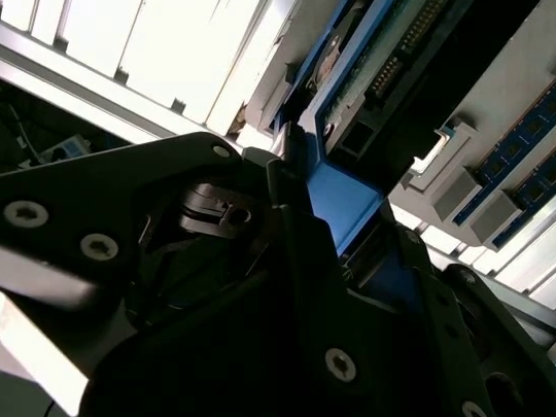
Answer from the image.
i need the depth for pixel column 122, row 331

2.7 in

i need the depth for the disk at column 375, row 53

5.1 in

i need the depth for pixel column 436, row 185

10.8 in

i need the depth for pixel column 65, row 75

10.4 in

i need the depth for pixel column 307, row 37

9.4 in

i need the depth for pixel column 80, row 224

2.8 in

